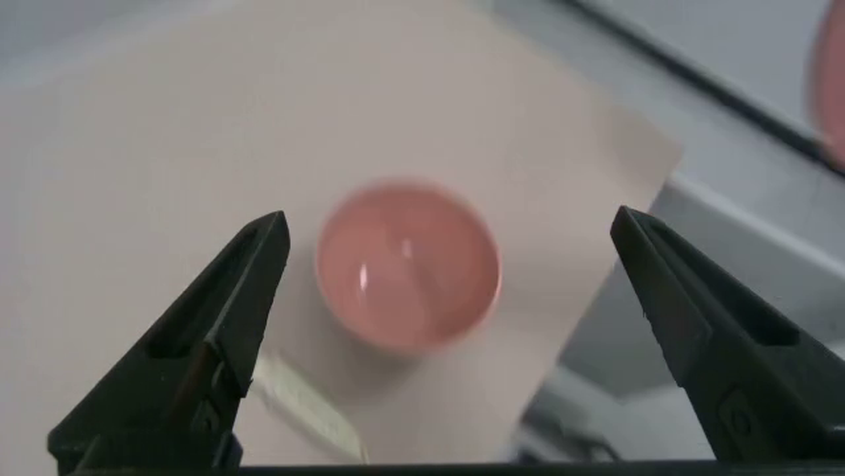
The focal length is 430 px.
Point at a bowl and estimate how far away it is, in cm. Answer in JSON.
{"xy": [407, 269], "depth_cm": 40.7}
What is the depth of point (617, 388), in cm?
109.9
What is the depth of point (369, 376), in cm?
36.3
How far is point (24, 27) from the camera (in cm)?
42.1
